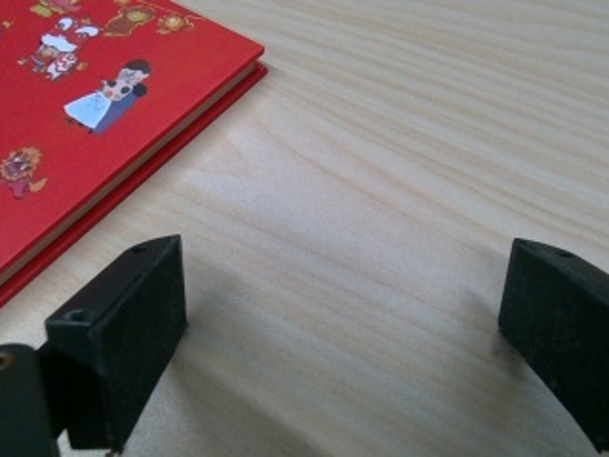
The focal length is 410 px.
For this image, is the red book at (21,134) less than 7cm away from the camera? Answer yes or no.
Answer: no
For this image, is the point at (360,273) less than 30cm away from the camera? Answer yes or no.
Answer: yes
For this image, is the point at (461,33) less than 6.5cm away from the camera? Answer yes or no.
Answer: no
For this image, is the point at (305,124) less than 20cm away from the camera? Answer yes or no.
Answer: yes
For this image, is the point at (324,379) less than 7cm away from the camera? Answer yes or no.
Answer: no
